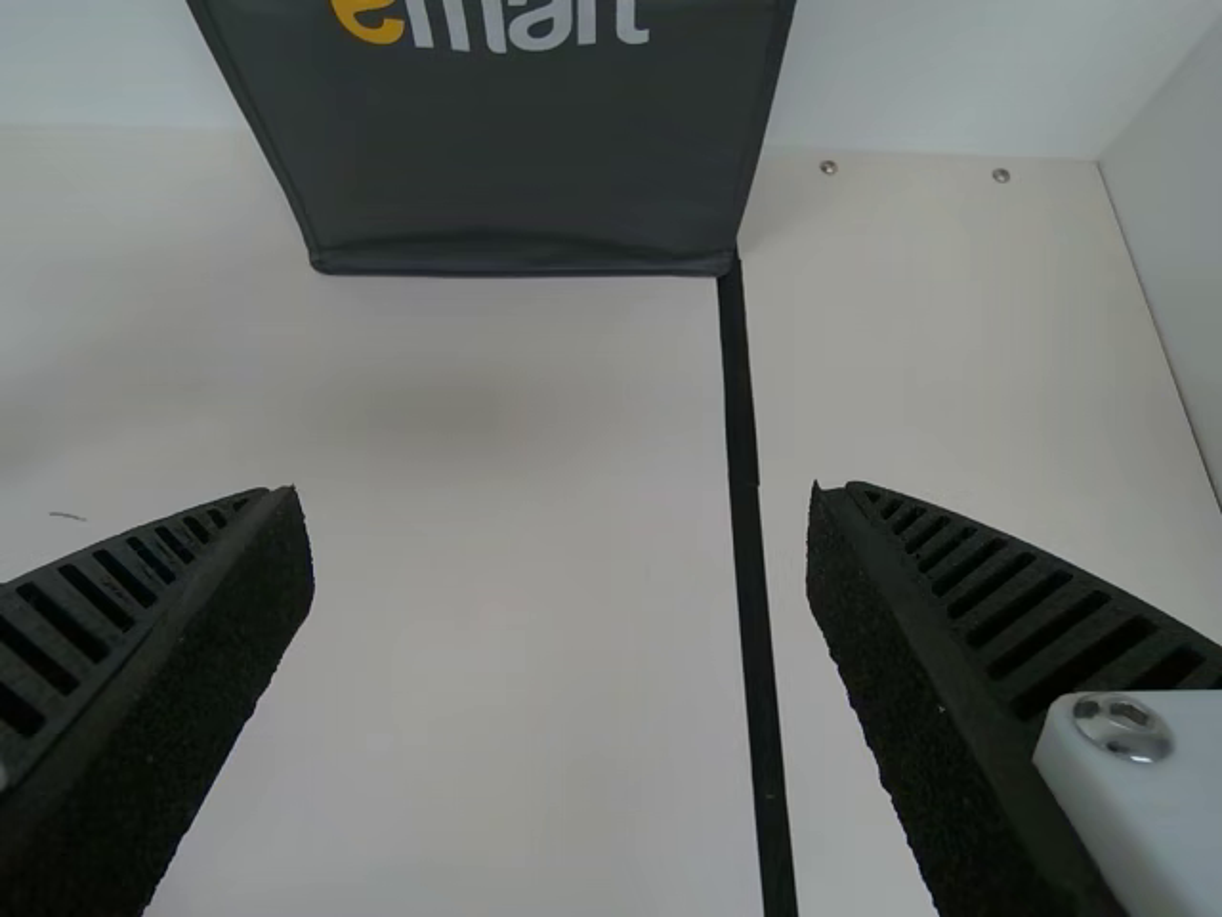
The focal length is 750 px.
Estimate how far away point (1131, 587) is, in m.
0.456
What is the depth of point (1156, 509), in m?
0.478
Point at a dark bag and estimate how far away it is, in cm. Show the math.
Location: (440, 134)
Edge pixels: (258, 137), (760, 137)
Apparent span = 760 − 258 = 502 px
True span ≈ 28.9 cm
Distance = focal length × true span ÷ apparent span = 750 × 28.9 ÷ 502 = 43.2 cm
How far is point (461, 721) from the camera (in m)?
0.404
